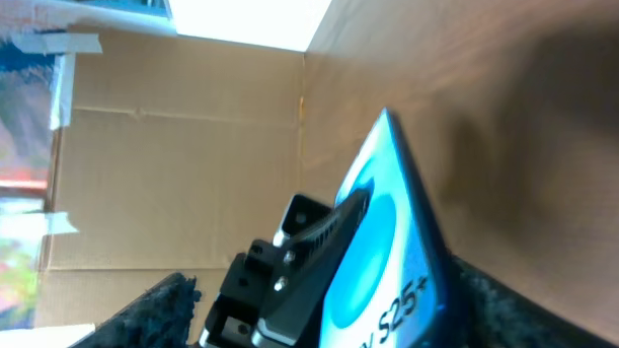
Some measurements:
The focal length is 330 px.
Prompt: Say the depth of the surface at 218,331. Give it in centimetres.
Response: 16.7 centimetres

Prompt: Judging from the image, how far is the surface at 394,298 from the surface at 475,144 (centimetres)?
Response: 22.2 centimetres

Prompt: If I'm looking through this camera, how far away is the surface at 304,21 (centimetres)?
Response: 79.4 centimetres

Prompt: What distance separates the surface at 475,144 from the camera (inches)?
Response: 10.7 inches

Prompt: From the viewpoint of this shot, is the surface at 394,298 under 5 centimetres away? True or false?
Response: false

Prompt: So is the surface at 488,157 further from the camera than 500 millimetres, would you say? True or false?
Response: false

